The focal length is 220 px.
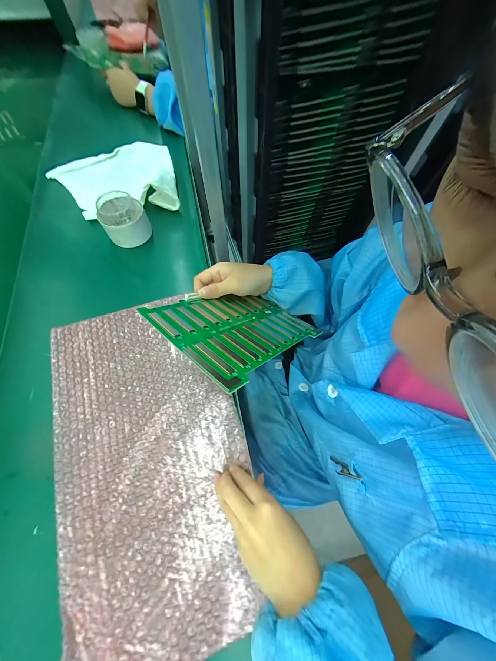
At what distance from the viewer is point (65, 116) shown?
2.255ft

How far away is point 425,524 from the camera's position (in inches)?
7.09

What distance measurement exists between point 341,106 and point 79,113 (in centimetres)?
82.7

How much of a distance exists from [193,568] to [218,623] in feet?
0.17

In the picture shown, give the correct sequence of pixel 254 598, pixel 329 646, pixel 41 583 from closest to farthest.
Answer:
1. pixel 329 646
2. pixel 254 598
3. pixel 41 583

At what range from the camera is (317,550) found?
0.83m

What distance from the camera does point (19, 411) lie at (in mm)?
325

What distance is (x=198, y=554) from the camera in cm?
25.8

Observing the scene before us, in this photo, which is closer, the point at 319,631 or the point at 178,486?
the point at 319,631

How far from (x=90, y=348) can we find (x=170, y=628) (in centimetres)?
35.4

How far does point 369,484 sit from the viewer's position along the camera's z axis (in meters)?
0.23

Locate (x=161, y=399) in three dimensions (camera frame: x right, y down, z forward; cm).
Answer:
(-12.7, 10.2, 32.3)

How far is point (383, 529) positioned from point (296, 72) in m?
0.51

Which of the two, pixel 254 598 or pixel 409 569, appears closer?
pixel 409 569

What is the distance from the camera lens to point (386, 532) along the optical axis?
20.0cm

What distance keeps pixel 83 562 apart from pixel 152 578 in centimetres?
8.2

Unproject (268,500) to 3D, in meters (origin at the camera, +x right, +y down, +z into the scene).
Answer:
(0.021, 0.175, 0.227)

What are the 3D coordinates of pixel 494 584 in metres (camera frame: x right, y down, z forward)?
(0.153, 0.158, 0.137)

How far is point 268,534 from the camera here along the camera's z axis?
0.691ft

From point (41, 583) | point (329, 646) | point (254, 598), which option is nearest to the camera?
point (329, 646)

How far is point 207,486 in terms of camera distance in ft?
0.94

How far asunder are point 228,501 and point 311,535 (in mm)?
913
